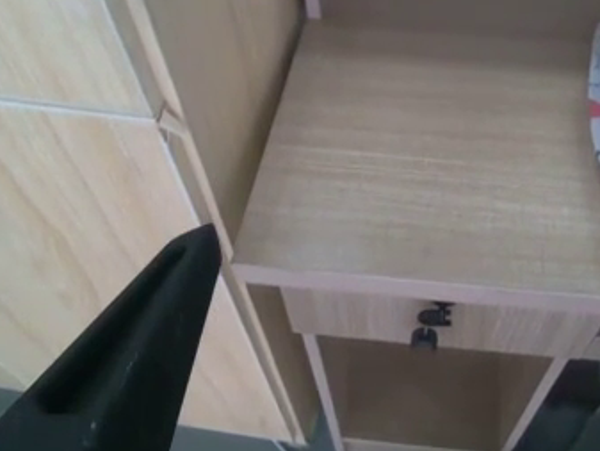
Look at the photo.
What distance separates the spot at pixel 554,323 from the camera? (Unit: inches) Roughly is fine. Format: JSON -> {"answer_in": 20}
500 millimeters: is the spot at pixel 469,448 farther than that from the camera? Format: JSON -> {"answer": true}
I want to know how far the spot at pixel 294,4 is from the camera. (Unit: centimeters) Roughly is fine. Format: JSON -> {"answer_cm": 65}
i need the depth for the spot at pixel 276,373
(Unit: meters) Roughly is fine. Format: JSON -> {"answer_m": 0.80}
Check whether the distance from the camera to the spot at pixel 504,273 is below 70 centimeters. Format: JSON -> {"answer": true}
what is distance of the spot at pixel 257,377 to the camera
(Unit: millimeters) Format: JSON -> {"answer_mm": 782}
